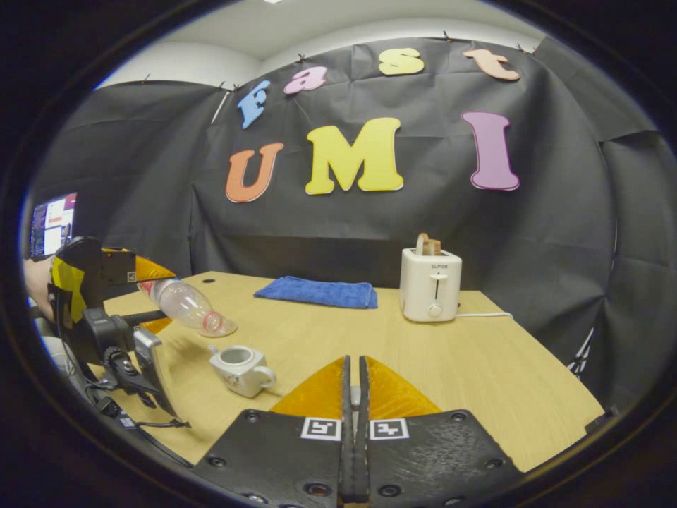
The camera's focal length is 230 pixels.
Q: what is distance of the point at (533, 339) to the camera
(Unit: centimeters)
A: About 29.0 centimeters.
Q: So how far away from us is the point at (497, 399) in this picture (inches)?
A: About 6.8 inches.
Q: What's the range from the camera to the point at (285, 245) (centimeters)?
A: About 84.1 centimeters.
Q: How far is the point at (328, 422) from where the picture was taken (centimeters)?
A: About 6.2 centimeters.
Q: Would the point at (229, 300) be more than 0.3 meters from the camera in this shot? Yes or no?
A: Yes.
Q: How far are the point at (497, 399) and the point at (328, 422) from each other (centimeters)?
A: About 27.3 centimeters.
